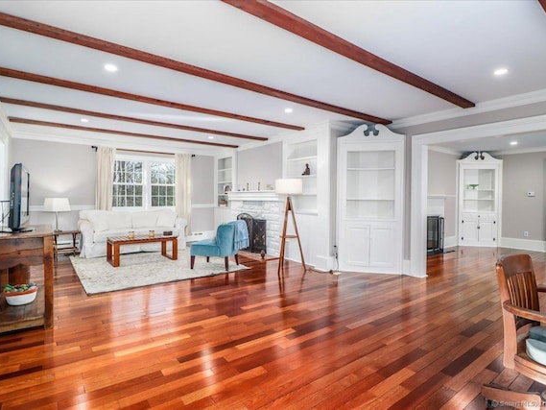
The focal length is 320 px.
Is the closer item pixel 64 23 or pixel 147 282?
pixel 64 23

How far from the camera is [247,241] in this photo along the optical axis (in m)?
5.67

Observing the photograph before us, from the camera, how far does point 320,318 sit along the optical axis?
10.7ft

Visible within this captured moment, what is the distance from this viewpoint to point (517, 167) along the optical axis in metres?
8.02

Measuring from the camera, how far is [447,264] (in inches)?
239

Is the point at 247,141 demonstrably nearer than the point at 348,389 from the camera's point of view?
No

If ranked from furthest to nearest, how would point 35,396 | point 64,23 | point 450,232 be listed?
point 450,232
point 64,23
point 35,396

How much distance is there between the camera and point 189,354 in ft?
8.17

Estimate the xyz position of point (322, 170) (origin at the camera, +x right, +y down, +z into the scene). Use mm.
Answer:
(860, -595, 5523)

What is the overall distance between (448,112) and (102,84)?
4603 millimetres

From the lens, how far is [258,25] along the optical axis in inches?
94.5

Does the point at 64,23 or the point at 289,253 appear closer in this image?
the point at 64,23

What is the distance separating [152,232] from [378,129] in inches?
176

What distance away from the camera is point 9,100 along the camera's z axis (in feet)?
13.7

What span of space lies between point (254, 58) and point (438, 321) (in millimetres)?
3138

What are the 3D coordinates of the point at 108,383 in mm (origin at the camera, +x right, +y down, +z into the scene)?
(-1077, 1172, 2089)

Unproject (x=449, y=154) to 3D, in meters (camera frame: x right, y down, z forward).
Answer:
(4.40, -1.27, 8.00)

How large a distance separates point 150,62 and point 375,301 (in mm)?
3502

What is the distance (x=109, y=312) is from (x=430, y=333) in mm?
3174

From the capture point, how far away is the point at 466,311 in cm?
353

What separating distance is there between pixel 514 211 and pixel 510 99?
17.6ft

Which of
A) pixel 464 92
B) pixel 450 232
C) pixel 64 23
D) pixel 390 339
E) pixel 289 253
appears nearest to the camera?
pixel 64 23

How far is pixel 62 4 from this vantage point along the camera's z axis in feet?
6.91
